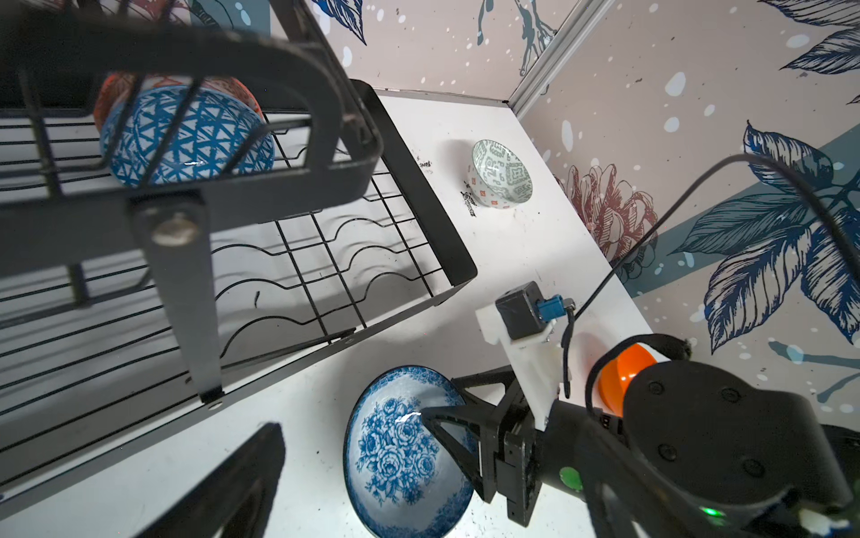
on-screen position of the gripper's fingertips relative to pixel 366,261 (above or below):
Below.
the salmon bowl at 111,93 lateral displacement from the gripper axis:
22.0 centimeters left.
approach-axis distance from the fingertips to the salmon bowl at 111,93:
18.1 centimeters.
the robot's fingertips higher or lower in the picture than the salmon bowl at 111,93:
Lower.
